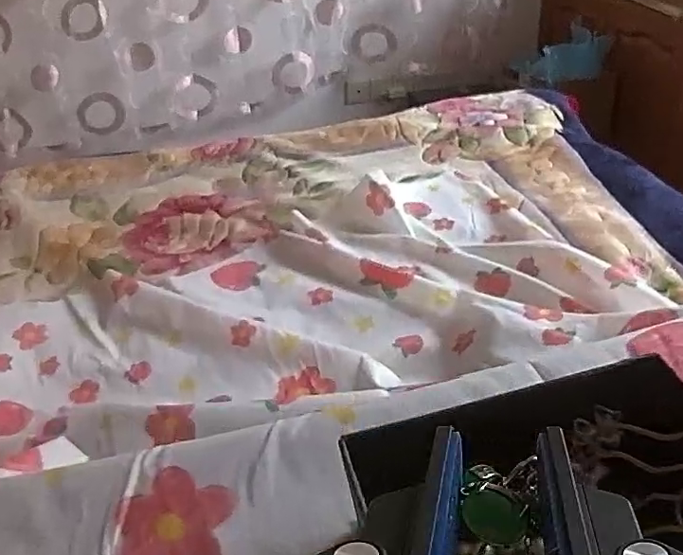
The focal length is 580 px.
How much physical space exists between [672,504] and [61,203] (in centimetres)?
110.1

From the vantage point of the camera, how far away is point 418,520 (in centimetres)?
8.8

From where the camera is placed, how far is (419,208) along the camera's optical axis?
0.956 metres

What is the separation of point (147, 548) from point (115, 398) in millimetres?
482

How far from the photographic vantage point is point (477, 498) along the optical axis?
11.4 centimetres

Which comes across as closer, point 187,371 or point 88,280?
point 187,371

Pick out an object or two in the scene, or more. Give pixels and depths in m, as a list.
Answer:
- green pendant (491,511): 0.112 m

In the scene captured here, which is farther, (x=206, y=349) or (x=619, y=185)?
(x=619, y=185)

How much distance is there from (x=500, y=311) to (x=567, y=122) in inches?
29.42

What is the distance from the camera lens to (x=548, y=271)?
2.441 feet

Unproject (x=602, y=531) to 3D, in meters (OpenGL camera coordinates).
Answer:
(0.039, -0.040, -0.078)

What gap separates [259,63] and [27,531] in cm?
179.3

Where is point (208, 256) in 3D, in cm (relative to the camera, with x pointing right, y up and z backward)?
(-20.6, 3.3, -88.2)

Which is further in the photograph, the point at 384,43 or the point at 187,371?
the point at 384,43

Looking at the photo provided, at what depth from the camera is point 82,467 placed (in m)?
0.252

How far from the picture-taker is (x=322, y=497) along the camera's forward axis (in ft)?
0.760

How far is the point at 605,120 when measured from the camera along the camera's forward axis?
167.1 cm

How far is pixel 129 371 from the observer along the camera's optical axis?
692 mm
